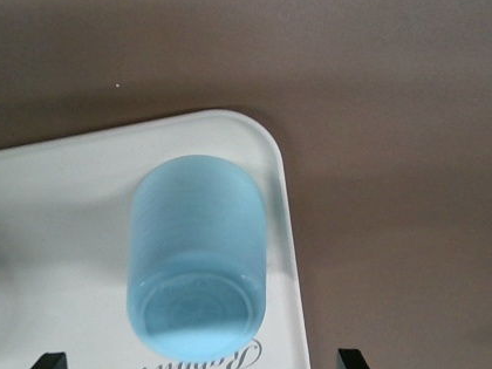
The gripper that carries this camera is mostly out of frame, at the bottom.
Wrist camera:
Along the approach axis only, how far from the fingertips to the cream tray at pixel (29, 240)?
about 3.7 in
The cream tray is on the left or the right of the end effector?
left
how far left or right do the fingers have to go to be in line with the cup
0.1 in left
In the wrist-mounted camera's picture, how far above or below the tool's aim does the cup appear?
1.3 in up
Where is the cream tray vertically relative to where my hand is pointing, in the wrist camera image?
1.0 in up
